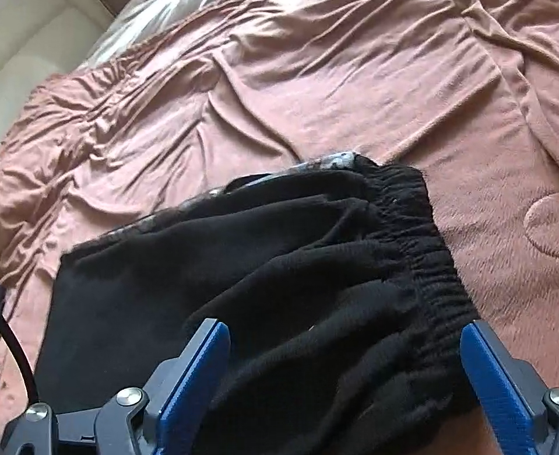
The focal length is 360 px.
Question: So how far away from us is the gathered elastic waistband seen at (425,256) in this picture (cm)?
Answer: Approx. 17.4 cm.

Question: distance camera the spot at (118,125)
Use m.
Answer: Approx. 0.633 m.

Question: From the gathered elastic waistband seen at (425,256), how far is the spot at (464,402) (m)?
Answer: Approx. 0.077 m.

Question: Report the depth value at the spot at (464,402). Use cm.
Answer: Approx. 13.8 cm.

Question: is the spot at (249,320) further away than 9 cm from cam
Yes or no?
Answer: Yes.

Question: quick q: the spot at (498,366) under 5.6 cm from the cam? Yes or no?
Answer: No.

